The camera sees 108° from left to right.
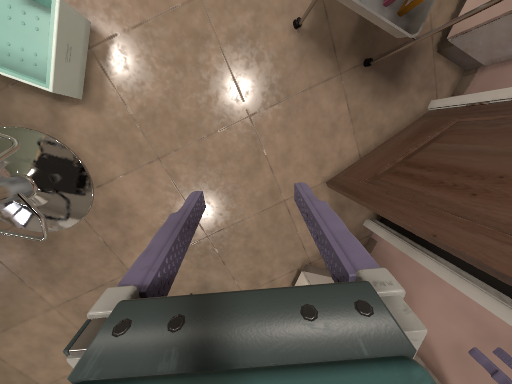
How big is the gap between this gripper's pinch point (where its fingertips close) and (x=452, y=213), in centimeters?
77.6

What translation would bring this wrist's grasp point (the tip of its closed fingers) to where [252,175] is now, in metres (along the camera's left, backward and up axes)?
(0.016, -0.981, 0.105)

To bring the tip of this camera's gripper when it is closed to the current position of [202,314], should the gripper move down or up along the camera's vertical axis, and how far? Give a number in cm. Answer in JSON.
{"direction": "down", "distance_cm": 3.2}

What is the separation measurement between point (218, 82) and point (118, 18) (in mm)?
499

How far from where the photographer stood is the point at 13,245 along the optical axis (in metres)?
1.081

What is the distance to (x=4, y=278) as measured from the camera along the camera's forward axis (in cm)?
113.2

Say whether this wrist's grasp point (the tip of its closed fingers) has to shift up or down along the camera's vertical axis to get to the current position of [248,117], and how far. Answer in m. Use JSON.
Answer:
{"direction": "up", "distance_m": 0.424}

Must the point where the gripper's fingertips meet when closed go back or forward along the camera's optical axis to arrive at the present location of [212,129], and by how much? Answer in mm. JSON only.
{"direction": "forward", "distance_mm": 872}

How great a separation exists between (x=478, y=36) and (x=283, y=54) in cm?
94.1

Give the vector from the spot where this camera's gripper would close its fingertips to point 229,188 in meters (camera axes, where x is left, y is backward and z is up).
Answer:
(0.159, -0.986, 0.025)

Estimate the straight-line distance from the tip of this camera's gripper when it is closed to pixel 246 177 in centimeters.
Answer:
98.6

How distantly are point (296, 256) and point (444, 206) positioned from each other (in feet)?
3.023

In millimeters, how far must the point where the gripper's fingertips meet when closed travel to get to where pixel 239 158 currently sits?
966

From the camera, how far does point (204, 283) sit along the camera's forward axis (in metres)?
1.338

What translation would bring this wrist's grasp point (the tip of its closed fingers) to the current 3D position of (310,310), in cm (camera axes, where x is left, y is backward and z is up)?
(-2.1, 11.7, -3.0)

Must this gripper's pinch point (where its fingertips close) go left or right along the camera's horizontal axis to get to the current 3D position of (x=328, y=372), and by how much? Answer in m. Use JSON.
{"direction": "right", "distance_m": 0.021}

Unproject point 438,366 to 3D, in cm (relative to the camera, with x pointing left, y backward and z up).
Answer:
(-85.9, -87.3, -82.1)

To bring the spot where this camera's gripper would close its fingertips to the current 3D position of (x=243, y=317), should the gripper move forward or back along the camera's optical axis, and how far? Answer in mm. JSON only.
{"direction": "back", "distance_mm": 117}

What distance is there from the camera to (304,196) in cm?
13.9

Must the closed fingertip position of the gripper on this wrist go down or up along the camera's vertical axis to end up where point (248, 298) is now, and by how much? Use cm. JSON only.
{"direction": "down", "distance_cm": 3.0}
